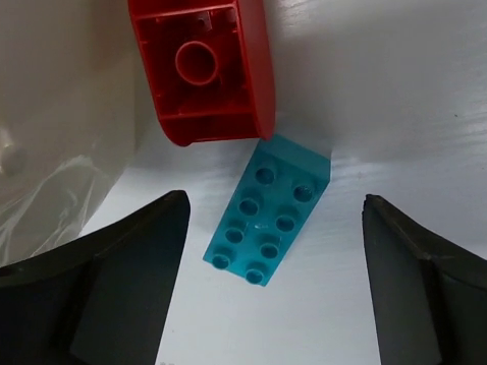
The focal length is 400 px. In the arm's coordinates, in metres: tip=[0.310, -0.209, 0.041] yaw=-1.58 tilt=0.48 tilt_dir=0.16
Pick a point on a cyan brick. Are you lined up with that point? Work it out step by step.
Cyan brick: pixel (268, 210)
Spot straight below the gripper: (273, 190)
Gap right in the picture ~ -0.002 m
Gap up in the picture ~ -0.010 m
Picture right, in the arm's axes = (cos(yaw), sin(yaw)) = (cos(-1.58), sin(-1.58)) = (-0.009, -1.000)
Picture up, in the arm's axes = (-sin(yaw), cos(yaw)) = (1.000, -0.009)
Move = gap right * picture right + gap up * picture up = -0.002 * (-0.009, -1.000) + (-0.010) * (1.000, -0.009) = (-0.010, 0.002) m
Target = tip + move = (0.310, -0.209) + (-0.010, 0.002) = (0.300, -0.207) m
Distance to move = sqrt((-0.010)**2 + 0.002**2) = 0.010 m
Lined up (within 0.02 m)? 0.010 < 0.02, so yes
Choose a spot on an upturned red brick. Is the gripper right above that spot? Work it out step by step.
Upturned red brick: pixel (200, 43)
Spot straight below the gripper: (273, 190)
Gap right in the picture ~ -0.018 m
Gap up in the picture ~ 0.059 m
Picture right, in the arm's axes = (cos(yaw), sin(yaw)) = (cos(-1.58), sin(-1.58)) = (-0.009, -1.000)
Picture up, in the arm's axes = (-sin(yaw), cos(yaw)) = (1.000, -0.009)
Move = gap right * picture right + gap up * picture up = -0.018 * (-0.009, -1.000) + 0.059 * (1.000, -0.009) = (0.059, 0.017) m
Target = tip + move = (0.310, -0.209) + (0.059, 0.017) = (0.369, -0.192) m
Distance to move = sqrt(0.059**2 + 0.017**2) = 0.061 m
Lined up (within 0.02 m)? 0.061 >= 0.02, so no
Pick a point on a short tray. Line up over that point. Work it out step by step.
Short tray: pixel (42, 63)
Spot straight below the gripper: (273, 190)
Gap right in the picture ~ -0.057 m
Gap up in the picture ~ 0.055 m
Picture right, in the arm's axes = (cos(yaw), sin(yaw)) = (cos(-1.58), sin(-1.58)) = (-0.009, -1.000)
Picture up, in the arm's axes = (-sin(yaw), cos(yaw)) = (1.000, -0.009)
Move = gap right * picture right + gap up * picture up = -0.057 * (-0.009, -1.000) + 0.055 * (1.000, -0.009) = (0.056, 0.057) m
Target = tip + move = (0.310, -0.209) + (0.056, 0.057) = (0.366, -0.152) m
Distance to move = sqrt(0.056**2 + 0.057**2) = 0.080 m
Lined up before moving (within 0.02 m)? 0.080 >= 0.02, so no
